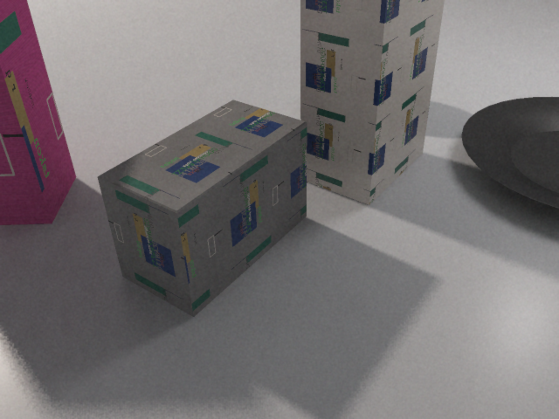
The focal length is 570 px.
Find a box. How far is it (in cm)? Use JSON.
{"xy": [207, 202], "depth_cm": 30.7}
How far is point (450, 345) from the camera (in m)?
0.313
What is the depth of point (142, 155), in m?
0.336
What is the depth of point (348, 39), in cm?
36.3
